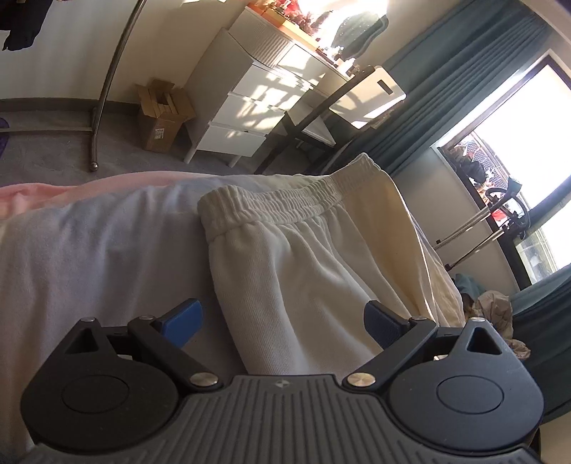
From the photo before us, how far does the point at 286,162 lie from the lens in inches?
71.40

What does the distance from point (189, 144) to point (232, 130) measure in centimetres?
29.2

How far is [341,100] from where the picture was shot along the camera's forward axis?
114.5 cm

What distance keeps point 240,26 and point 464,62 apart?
151.2 centimetres

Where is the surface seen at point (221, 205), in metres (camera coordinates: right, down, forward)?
(-0.048, -0.026, 0.208)

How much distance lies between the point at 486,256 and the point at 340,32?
1.688 m

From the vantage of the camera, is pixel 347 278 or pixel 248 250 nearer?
pixel 248 250

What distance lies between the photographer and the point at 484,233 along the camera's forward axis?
1.422 meters

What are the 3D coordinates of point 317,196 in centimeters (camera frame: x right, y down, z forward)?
(4.6, -5.3, 33.7)

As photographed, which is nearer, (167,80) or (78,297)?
(78,297)

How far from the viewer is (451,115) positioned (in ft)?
4.484

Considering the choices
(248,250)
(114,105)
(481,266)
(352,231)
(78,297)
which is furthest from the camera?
(481,266)

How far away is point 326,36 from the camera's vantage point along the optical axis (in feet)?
3.607

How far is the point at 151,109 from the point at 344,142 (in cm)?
106.3

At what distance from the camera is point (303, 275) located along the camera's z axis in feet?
0.744

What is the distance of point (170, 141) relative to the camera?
1.110m

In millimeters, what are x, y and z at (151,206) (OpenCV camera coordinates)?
(-106, -27, 199)

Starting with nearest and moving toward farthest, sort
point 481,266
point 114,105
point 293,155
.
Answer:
point 114,105, point 481,266, point 293,155

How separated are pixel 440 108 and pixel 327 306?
71.30 inches

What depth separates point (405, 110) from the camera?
1.585 meters

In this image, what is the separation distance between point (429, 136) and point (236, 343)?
6.050 feet

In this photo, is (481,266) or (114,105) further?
(481,266)

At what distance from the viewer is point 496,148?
4.616 feet
